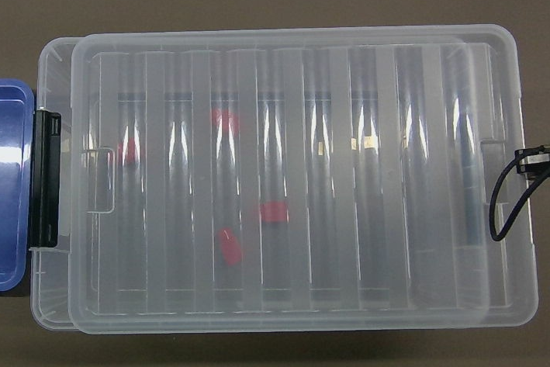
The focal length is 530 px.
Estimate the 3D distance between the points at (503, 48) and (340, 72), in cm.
21.3
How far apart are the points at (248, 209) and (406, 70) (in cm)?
27.9
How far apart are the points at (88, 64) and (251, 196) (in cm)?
27.7
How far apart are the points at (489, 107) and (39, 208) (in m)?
0.596
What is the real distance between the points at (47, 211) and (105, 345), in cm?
26.5
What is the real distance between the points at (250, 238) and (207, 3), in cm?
43.8
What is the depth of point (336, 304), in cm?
66.1
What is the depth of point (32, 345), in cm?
83.4
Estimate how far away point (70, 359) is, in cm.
83.0
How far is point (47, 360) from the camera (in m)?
0.831
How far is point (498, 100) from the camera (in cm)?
67.1
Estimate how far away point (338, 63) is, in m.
0.702
